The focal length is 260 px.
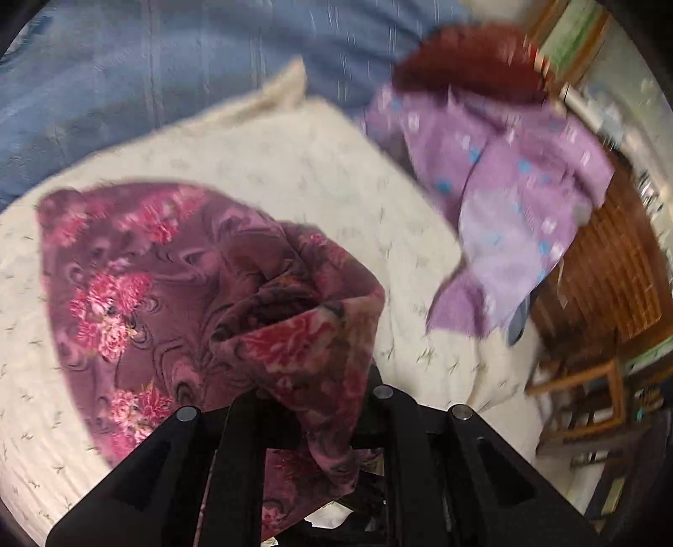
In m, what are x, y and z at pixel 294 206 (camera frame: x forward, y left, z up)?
(0.277, 0.035, 0.078)

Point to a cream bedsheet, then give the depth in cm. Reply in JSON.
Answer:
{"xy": [303, 168], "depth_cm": 30.4}

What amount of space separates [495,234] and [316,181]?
244mm

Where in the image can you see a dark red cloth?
(467, 63)

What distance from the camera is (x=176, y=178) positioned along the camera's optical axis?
0.820 feet

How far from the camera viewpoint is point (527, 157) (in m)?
0.287

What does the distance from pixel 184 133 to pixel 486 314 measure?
467mm

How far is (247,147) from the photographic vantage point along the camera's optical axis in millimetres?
296

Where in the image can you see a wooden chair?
(589, 400)

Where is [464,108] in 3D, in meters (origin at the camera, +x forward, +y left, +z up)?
(0.357, -0.256, 0.312)

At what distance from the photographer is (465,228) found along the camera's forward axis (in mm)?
300

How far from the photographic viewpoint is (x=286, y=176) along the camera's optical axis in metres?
0.292

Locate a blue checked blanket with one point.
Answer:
(147,72)

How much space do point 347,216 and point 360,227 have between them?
19 mm

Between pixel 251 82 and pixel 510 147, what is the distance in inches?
15.96

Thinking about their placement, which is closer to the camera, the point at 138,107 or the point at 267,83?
the point at 138,107

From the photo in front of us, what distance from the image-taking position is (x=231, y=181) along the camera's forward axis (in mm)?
268

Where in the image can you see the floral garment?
(168,269)

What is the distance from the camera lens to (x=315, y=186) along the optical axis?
0.979 feet

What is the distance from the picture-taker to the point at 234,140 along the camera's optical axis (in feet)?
0.972

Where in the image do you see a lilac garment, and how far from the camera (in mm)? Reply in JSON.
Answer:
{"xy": [505, 189], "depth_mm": 288}
